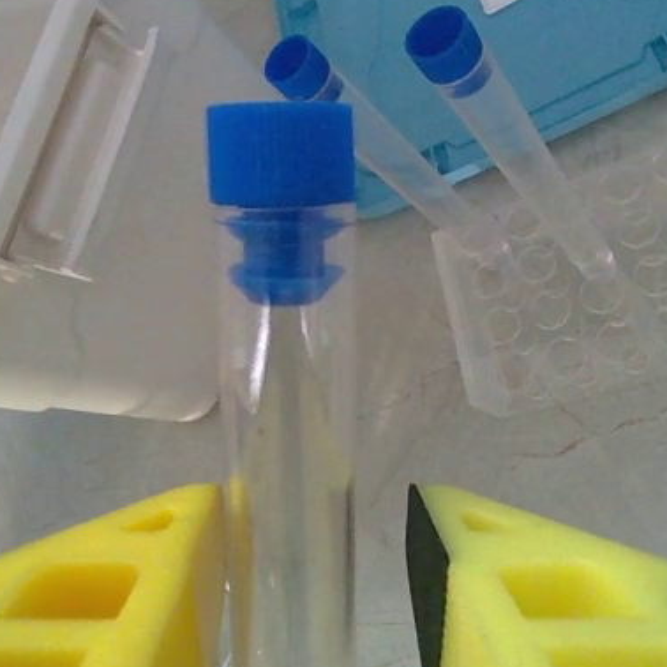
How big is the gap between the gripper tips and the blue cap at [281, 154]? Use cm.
5.1
